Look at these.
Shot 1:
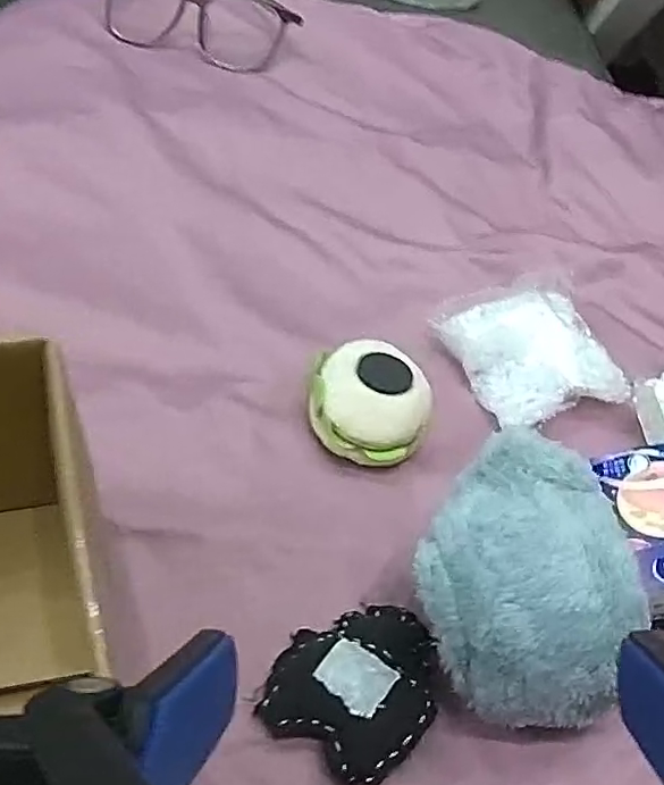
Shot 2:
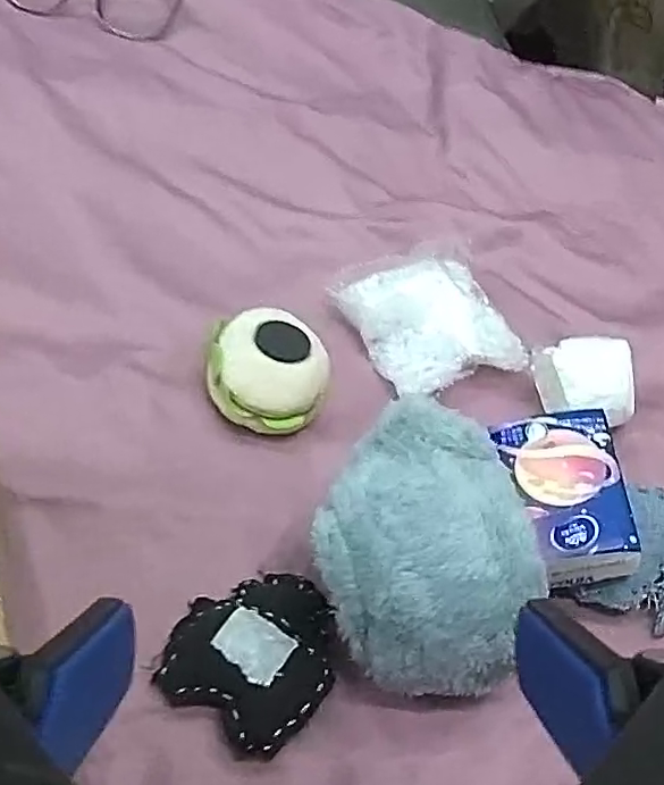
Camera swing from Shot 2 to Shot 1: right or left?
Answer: left
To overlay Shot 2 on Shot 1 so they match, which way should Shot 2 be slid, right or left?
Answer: right
